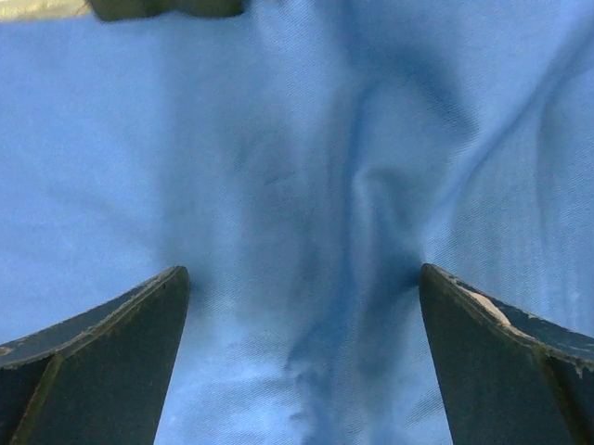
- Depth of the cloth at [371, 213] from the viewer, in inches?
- 5.7 in
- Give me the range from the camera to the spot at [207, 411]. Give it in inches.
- 6.5 in
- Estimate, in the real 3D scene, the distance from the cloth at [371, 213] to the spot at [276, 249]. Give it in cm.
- 3.8 cm
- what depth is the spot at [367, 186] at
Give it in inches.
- 5.7 in
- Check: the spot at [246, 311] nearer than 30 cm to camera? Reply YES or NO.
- YES
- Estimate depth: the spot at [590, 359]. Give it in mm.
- 63 mm
